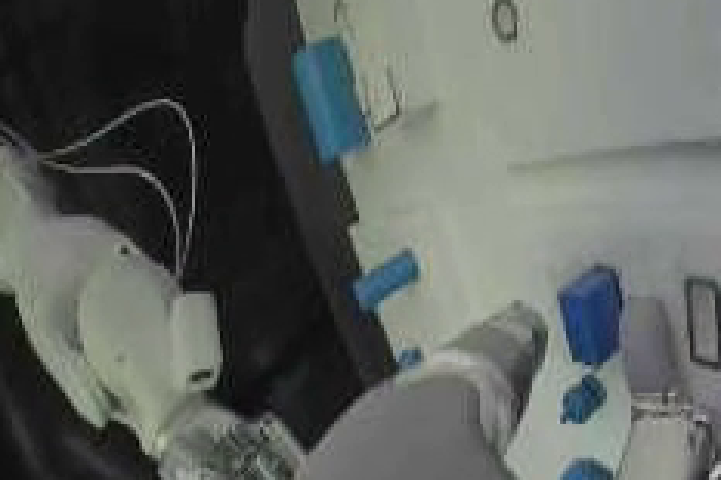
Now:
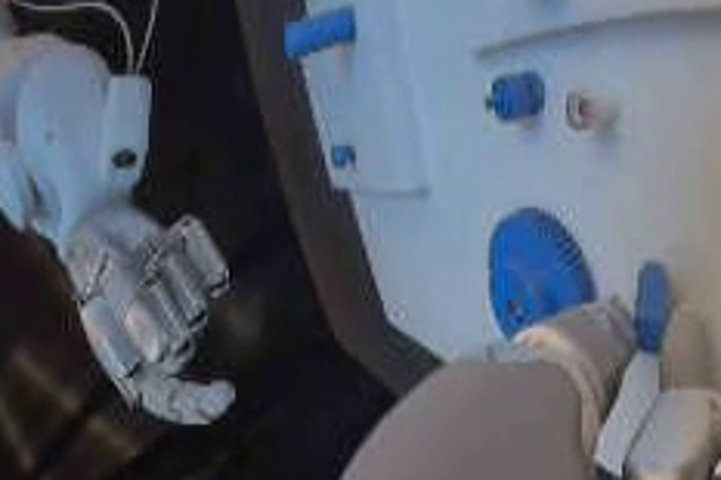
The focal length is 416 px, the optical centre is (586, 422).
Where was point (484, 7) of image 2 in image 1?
[547, 318]
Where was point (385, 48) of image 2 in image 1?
[447, 296]
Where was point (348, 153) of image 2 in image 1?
[414, 357]
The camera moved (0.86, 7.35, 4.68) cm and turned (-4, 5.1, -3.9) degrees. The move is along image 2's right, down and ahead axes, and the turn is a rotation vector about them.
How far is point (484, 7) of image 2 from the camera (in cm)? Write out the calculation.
In image 1: (547, 318)
Lens distortion: too large to triangulate
Estimated depth ≈ 12.1 cm
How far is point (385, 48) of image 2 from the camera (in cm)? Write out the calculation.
In image 1: (447, 296)
Lens distortion: too large to triangulate
Estimated depth ≈ 16.2 cm
